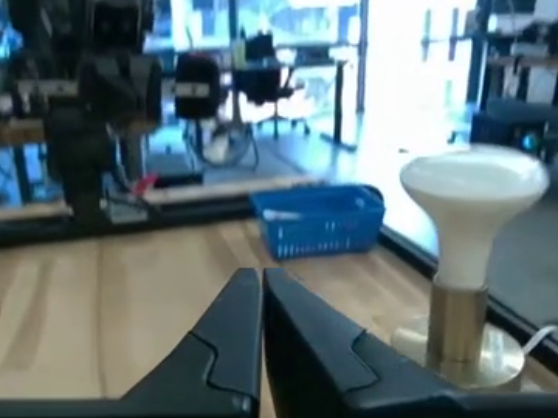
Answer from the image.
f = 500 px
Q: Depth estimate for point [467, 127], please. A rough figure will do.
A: 437 cm
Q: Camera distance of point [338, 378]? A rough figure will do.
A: 6 cm
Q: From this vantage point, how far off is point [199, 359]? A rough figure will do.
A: 7 cm
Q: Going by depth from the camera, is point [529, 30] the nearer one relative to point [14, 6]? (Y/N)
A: N
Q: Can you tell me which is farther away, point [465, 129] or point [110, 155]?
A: Point [465, 129]
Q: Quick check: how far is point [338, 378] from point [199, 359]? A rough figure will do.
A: 2 cm
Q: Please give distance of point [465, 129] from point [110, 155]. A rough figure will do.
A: 420 cm
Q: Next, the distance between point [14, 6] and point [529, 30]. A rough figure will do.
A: 389 cm
